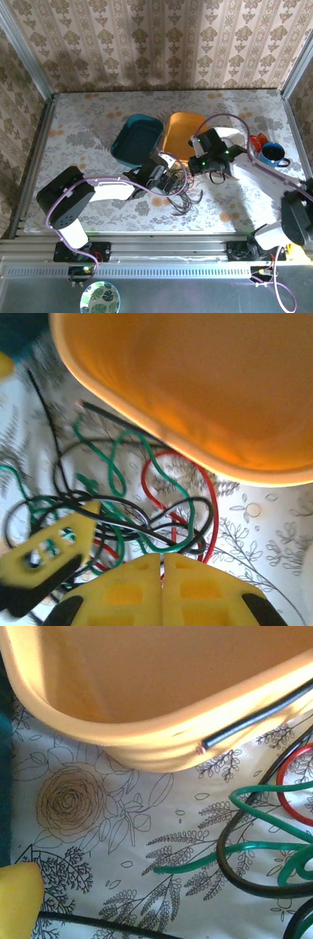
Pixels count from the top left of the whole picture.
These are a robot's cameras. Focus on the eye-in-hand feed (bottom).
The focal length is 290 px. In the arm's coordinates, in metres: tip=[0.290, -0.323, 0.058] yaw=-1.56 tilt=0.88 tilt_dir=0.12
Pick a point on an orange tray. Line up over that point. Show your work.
Orange tray: at (164, 662)
Where the gripper would land: (198, 882)
Offset right in the picture ≈ -0.015 m
Offset up in the picture ≈ 0.121 m
Picture right, in the arm's axes = (cos(yaw), sin(yaw)) = (cos(-1.56), sin(-1.56)) = (0.011, -1.000)
Picture up, in the arm's axes = (-sin(yaw), cos(yaw)) = (1.000, 0.011)
Move = offset right × picture right + offset up × picture up = -0.015 × (0.011, -1.000) + 0.121 × (1.000, 0.011) = (0.121, 0.016) m
New position = tip + move = (0.290, -0.323) + (0.121, 0.016) = (0.411, -0.307) m
Distance to move = √(0.121² + 0.016²) = 0.122 m
Lined up already (within 0.02 m)? 0.122 ≥ 0.02, so no
